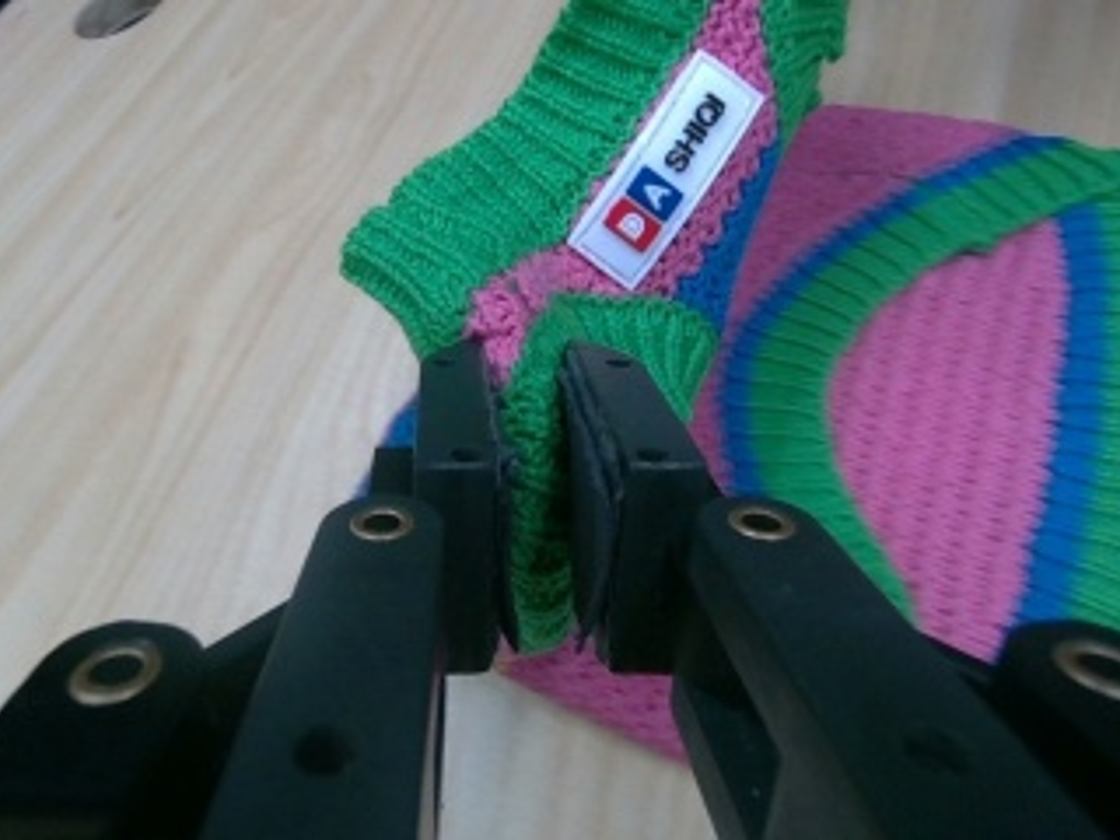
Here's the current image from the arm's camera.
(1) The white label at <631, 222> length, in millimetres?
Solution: 37 mm
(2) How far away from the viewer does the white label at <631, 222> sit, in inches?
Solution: 4.8 in
